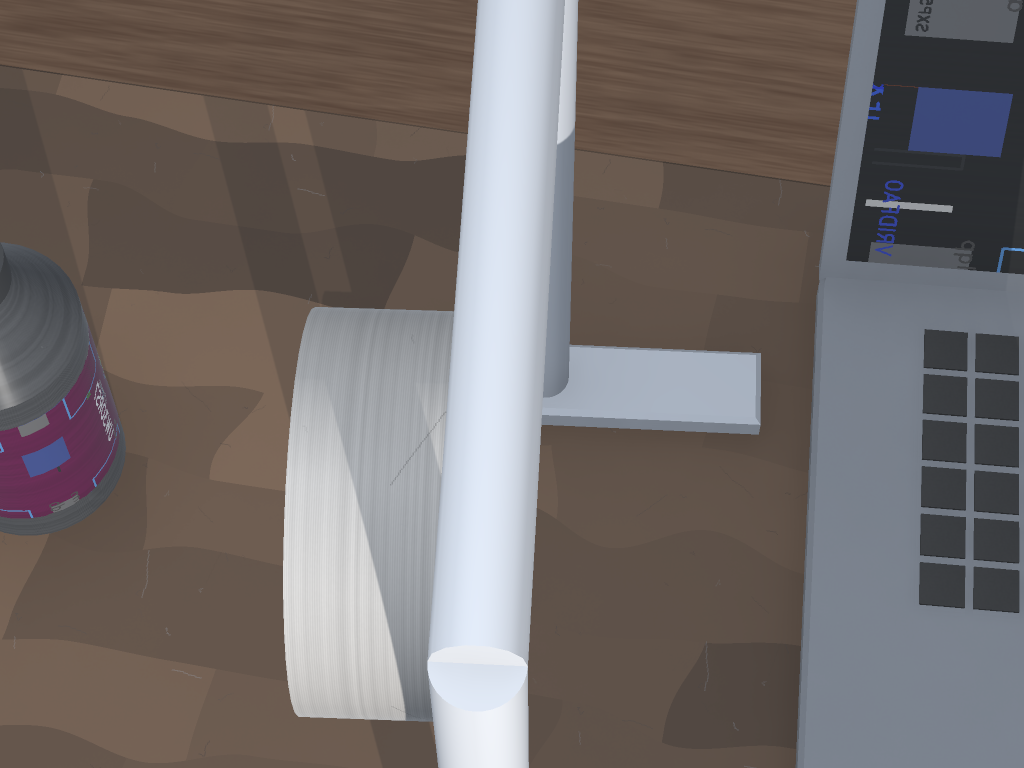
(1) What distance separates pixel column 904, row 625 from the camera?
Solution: 33.4 inches
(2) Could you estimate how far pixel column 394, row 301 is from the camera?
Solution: 36.5 inches
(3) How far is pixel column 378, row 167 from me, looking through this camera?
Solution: 37.6 inches
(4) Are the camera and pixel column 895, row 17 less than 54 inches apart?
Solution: yes
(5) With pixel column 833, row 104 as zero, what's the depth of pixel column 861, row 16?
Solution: -35.8 inches
